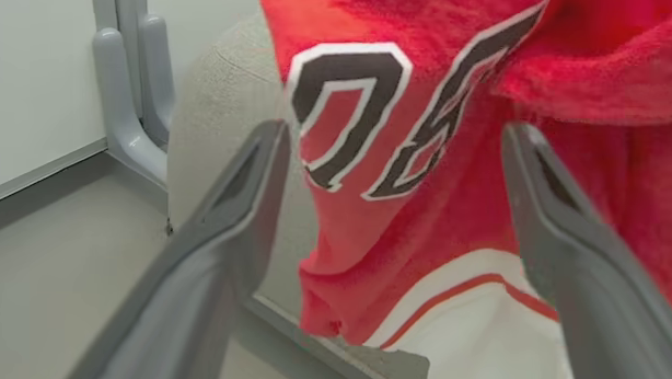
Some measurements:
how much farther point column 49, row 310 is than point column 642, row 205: 50.6 centimeters
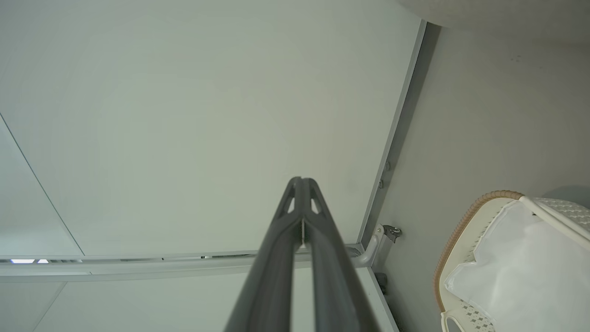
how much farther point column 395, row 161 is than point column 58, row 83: 29.0 centimeters
